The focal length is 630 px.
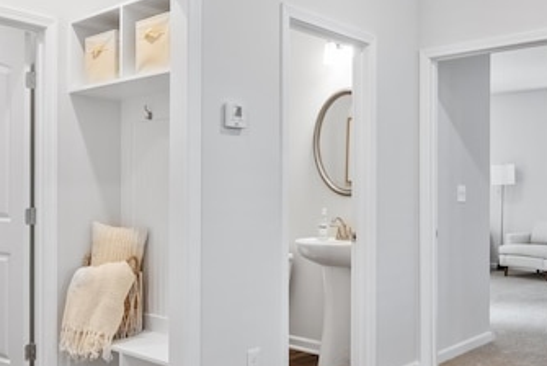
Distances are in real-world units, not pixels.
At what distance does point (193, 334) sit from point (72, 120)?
148 centimetres

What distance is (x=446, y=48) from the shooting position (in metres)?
3.92

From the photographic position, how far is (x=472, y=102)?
458 centimetres

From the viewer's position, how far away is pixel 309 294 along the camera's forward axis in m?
4.58

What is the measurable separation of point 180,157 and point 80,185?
106 centimetres

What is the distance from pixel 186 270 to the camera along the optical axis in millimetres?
2609

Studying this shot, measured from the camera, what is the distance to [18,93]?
3391 mm

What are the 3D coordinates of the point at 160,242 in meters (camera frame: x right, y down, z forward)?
(-0.62, 0.33, 3.44)

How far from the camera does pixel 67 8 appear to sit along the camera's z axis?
343 cm

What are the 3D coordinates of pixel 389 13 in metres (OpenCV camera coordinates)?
(0.70, -1.02, 3.80)

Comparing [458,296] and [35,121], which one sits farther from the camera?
[458,296]

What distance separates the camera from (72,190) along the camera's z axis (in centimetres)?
341

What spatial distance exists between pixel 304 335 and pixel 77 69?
2.45 m

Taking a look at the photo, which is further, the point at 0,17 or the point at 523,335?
the point at 523,335

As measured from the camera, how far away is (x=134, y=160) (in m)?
3.59

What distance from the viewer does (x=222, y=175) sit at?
2767 mm

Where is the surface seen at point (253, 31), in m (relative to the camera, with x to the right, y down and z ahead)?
(-0.09, -0.70, 2.93)

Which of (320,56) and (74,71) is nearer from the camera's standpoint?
(74,71)

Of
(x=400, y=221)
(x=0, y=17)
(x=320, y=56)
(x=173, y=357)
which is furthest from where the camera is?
(x=320, y=56)

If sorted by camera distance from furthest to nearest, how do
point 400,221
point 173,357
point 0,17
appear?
point 400,221
point 0,17
point 173,357

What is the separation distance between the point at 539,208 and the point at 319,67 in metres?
5.60

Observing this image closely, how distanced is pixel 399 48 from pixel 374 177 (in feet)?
2.82

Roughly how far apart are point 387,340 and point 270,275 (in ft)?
3.76
